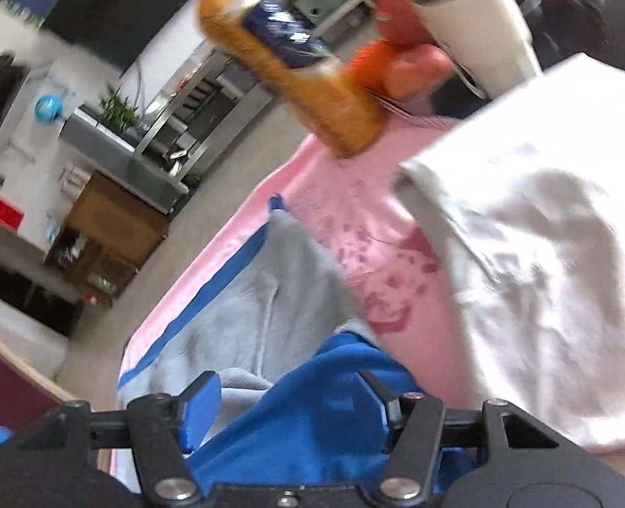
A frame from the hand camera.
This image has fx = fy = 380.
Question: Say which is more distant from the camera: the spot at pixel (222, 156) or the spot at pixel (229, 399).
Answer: Probably the spot at pixel (222, 156).

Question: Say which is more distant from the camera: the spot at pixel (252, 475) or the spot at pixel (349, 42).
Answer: Probably the spot at pixel (349, 42).

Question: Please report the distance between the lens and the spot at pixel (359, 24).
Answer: Depth: 2.06 meters.

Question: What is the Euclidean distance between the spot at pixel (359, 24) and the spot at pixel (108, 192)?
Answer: It comes to 1.87 meters.

